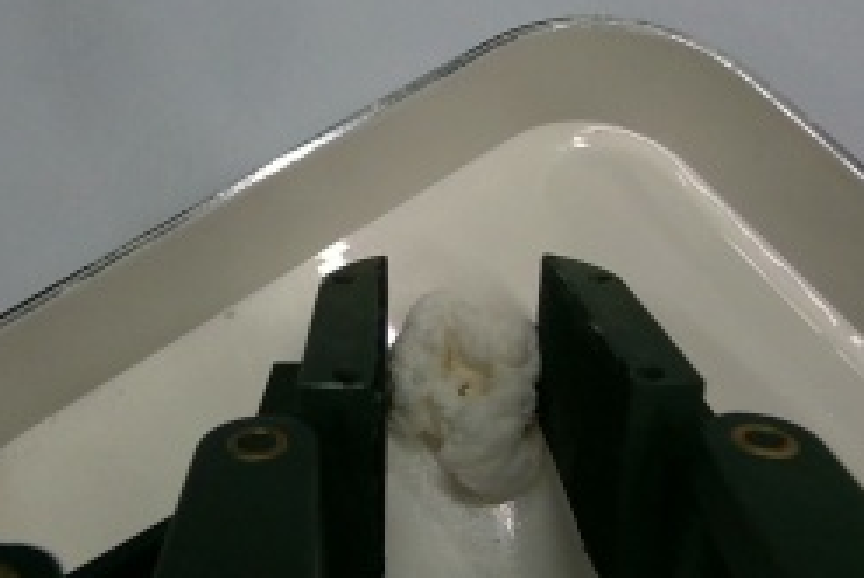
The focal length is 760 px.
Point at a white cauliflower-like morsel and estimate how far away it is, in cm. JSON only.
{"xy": [466, 359], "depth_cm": 9.1}
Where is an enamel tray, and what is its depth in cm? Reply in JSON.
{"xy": [589, 145], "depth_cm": 13.2}
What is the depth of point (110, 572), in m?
0.06
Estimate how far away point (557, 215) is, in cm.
12.6
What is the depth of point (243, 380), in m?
0.12
